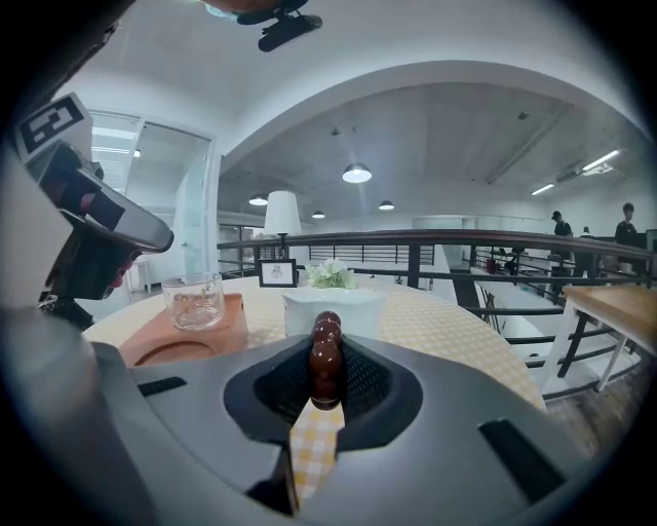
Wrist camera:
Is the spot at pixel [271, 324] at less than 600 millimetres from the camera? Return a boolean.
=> True
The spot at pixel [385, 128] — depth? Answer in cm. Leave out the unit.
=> 228.4
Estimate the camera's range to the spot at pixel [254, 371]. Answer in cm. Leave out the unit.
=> 5.5
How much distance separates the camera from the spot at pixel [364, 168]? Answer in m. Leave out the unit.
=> 2.254
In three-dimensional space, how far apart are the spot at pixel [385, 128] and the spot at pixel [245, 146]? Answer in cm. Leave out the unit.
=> 245.2
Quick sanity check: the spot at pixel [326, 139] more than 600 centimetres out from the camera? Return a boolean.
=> False
